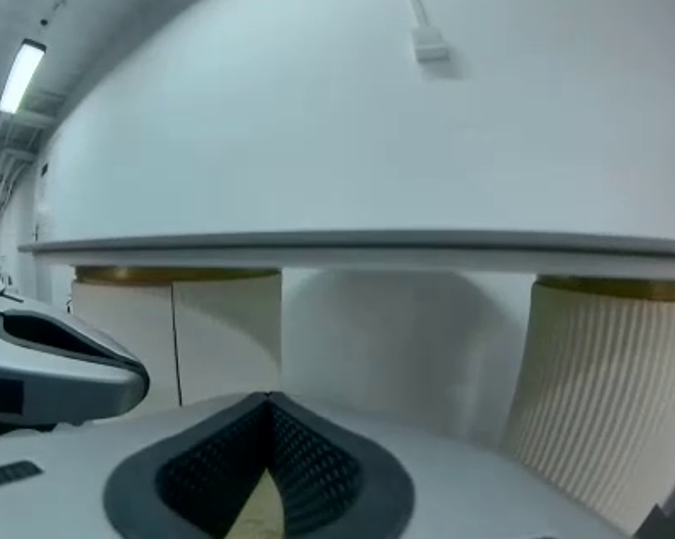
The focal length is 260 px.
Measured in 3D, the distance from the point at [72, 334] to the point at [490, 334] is 774 millimetres.
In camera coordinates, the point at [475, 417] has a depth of 636 millimetres.
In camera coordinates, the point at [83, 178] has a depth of 1208 millimetres.
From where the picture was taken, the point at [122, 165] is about 1026 millimetres away.
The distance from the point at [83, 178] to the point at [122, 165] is 661 millimetres.
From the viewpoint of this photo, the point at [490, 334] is 628 millimetres away.
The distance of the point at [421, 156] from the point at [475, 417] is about 704 millimetres.
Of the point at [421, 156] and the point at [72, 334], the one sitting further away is the point at [421, 156].
